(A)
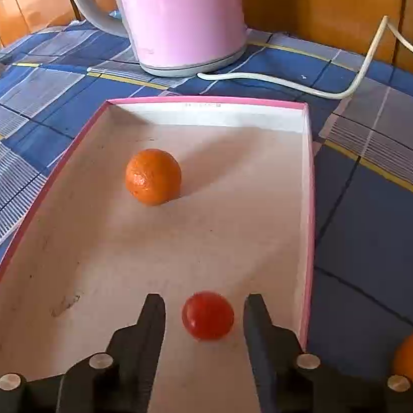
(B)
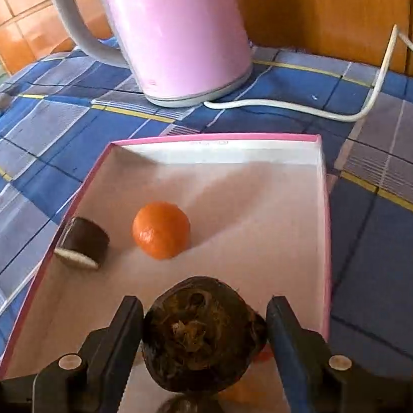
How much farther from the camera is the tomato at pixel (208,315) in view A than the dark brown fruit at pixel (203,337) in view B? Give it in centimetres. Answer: 4.3 cm
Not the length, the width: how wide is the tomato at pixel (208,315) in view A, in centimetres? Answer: 2.6 cm
